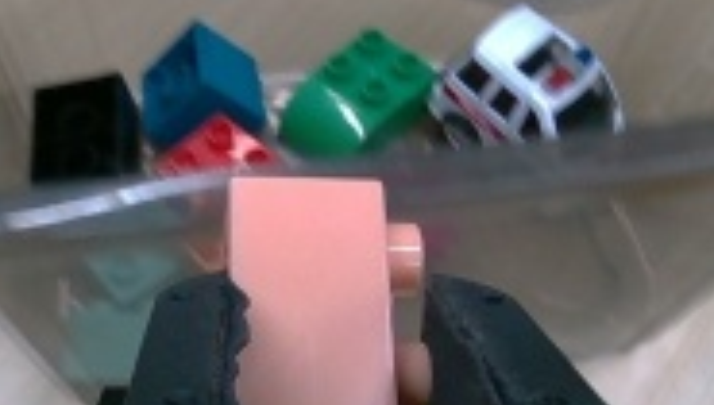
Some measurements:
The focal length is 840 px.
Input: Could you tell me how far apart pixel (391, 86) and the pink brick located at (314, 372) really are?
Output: 19.9cm
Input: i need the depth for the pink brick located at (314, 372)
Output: 10.7cm
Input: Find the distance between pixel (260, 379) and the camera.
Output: 10.5cm
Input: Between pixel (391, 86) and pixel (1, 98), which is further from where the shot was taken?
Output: Pixel (391, 86)
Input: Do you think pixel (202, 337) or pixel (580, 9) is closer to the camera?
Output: Pixel (202, 337)
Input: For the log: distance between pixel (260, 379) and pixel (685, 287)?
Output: 15.9cm
